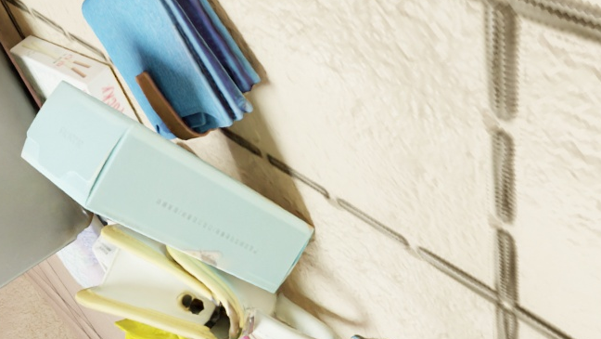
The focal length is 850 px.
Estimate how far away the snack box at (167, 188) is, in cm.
50.1
